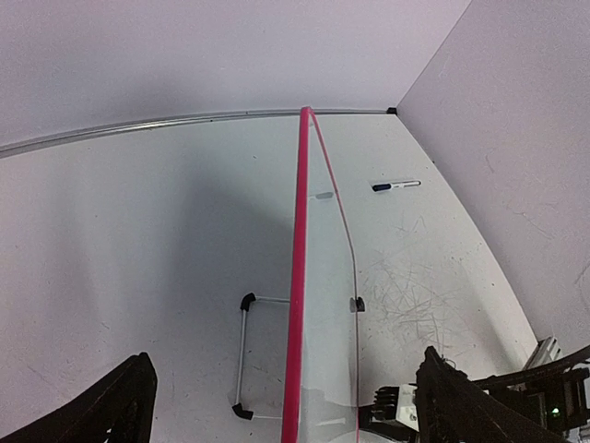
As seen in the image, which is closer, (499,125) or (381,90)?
(499,125)

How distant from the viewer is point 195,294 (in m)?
0.38

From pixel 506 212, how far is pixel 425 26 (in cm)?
46.9

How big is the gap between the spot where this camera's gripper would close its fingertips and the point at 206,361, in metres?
0.29

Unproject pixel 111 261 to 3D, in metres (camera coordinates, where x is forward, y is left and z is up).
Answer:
(0.359, 0.227, -0.059)

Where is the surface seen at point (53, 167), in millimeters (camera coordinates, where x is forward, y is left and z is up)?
(394, 367, 76)

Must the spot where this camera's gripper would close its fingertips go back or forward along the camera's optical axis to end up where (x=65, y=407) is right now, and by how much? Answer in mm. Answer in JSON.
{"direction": "back", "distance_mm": 37}

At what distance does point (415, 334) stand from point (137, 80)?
1.998 feet

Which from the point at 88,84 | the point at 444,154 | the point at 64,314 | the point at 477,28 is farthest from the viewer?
the point at 444,154

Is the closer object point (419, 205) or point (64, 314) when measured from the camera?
point (64, 314)

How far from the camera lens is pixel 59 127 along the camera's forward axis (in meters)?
0.43

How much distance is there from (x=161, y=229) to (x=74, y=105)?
0.894ft

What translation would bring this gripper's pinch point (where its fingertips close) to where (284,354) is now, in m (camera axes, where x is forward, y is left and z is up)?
(0.277, 0.004, -0.123)

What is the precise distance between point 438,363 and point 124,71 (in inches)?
20.92

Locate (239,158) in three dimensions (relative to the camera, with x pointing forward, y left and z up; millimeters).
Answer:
(523, 81, 98)

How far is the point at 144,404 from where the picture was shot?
0.09m

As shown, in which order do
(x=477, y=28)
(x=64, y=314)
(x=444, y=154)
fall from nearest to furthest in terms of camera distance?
1. (x=64, y=314)
2. (x=477, y=28)
3. (x=444, y=154)

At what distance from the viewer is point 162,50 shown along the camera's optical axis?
1.378 ft

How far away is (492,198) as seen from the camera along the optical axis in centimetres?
63.9

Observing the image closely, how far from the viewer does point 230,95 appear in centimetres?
56.6

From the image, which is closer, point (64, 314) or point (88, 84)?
point (64, 314)

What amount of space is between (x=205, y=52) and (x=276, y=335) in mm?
446

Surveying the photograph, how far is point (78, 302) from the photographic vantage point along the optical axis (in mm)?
316

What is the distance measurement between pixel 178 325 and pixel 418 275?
0.40 meters

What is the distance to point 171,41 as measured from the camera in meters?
0.41

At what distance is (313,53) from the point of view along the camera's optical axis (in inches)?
21.82

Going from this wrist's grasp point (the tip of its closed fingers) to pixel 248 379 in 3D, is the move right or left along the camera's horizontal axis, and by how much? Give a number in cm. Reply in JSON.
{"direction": "left", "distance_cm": 4.7}
